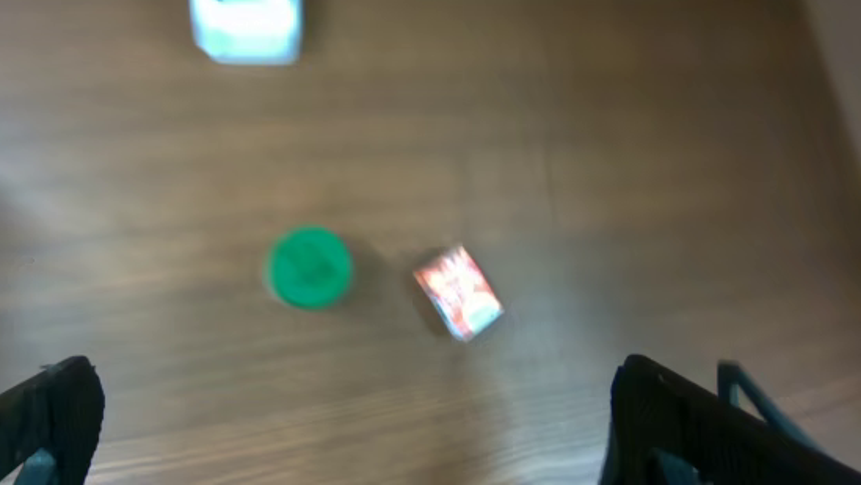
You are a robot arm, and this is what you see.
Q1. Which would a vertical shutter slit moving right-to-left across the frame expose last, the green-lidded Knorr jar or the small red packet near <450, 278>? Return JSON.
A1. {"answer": "the green-lidded Knorr jar"}

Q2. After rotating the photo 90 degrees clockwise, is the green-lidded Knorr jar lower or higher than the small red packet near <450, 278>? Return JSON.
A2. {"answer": "higher"}

